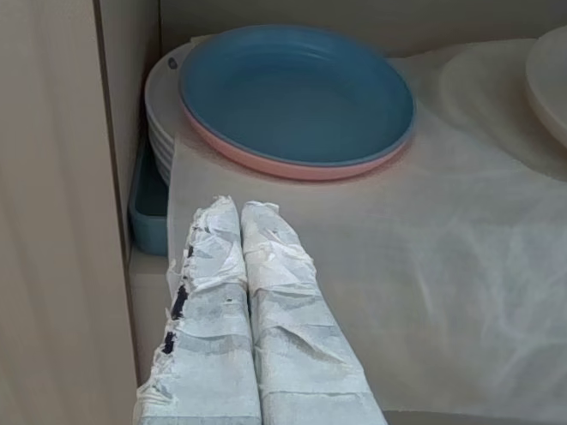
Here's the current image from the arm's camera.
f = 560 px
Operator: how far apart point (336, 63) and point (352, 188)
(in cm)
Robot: 16.0 centimeters.
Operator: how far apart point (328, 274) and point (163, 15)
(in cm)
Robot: 39.7 centimeters.
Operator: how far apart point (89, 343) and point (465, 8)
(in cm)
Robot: 53.7 centimeters.
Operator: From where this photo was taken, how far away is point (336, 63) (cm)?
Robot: 52.7 centimeters.
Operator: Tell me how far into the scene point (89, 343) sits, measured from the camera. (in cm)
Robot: 42.1 centimeters.
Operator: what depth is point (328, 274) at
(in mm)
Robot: 416 millimeters.
